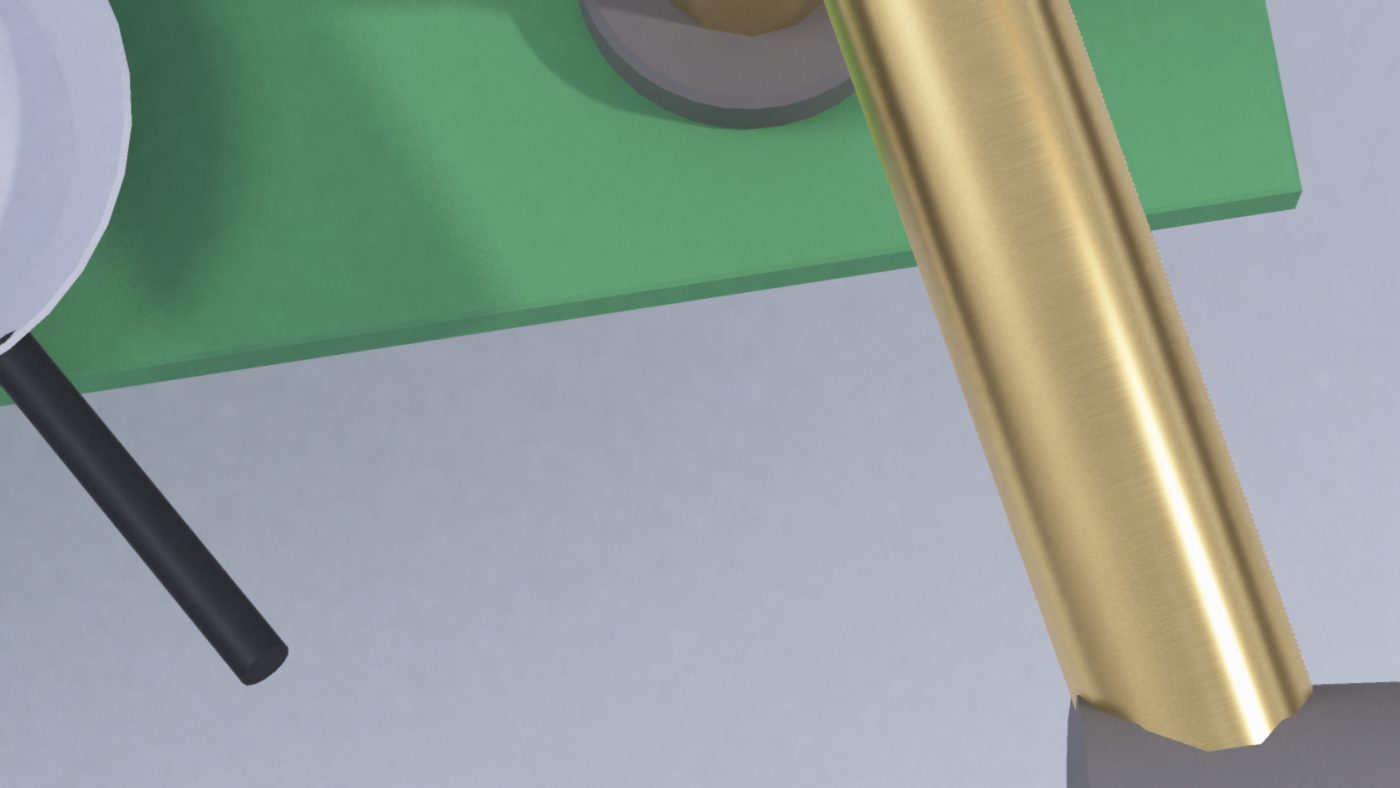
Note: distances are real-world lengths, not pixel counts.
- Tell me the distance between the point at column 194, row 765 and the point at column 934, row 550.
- About 0.42 m.
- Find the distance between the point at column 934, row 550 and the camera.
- About 2.85 m.
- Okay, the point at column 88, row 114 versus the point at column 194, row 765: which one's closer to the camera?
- The point at column 88, row 114.
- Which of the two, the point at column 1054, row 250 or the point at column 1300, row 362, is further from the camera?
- The point at column 1300, row 362.
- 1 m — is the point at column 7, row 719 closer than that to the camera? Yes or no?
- No.
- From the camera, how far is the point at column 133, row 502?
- About 1.99 m.
